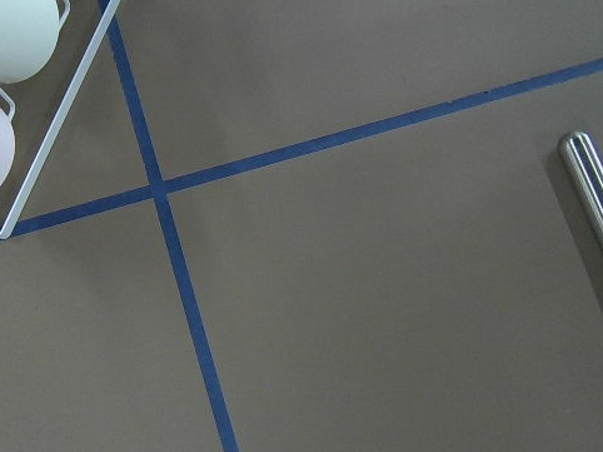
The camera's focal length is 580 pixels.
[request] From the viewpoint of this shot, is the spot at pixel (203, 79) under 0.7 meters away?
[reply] Yes.
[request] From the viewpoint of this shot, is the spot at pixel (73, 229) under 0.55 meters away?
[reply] Yes.
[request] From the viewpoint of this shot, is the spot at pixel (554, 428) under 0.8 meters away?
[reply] Yes.
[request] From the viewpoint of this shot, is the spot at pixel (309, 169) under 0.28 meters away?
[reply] No.
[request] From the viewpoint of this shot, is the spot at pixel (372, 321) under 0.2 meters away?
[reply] No.
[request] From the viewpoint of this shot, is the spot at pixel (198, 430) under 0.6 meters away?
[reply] Yes.
